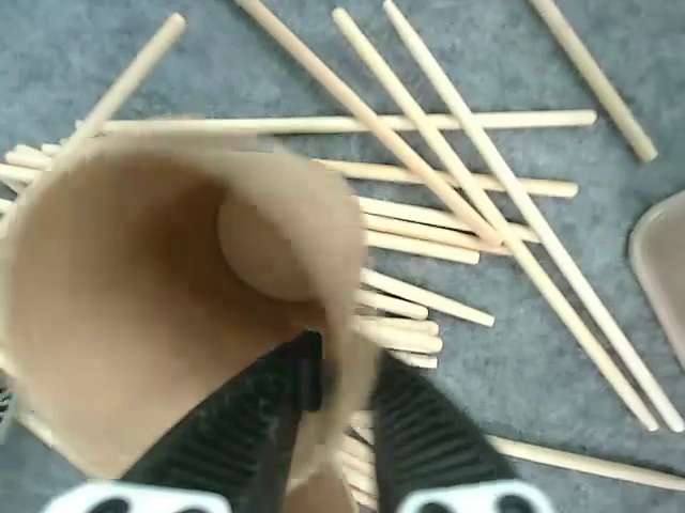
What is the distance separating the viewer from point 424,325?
20.5 centimetres

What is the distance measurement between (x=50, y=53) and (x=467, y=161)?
18.5 cm

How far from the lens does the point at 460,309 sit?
20.4 centimetres

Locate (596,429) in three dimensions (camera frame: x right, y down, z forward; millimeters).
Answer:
(107, 73, 201)

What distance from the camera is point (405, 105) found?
0.654 feet

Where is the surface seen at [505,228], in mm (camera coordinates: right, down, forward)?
(68, -9, 197)

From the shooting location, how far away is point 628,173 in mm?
199

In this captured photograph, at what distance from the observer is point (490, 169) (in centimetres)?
19.9

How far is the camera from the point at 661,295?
0.651 ft

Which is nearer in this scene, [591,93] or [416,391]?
[416,391]

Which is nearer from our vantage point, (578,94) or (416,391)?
(416,391)

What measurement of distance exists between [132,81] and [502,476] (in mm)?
205

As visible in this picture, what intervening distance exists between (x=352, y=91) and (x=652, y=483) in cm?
20.3

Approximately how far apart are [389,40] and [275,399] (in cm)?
15.7

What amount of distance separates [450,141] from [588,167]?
5.7cm

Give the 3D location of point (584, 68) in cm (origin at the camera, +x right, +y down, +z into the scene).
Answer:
(9.8, -7.3, 19.5)

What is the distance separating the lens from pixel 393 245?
0.206m

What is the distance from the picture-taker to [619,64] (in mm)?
195

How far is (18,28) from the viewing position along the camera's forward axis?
8.42 inches

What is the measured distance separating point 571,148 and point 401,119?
0.069 meters
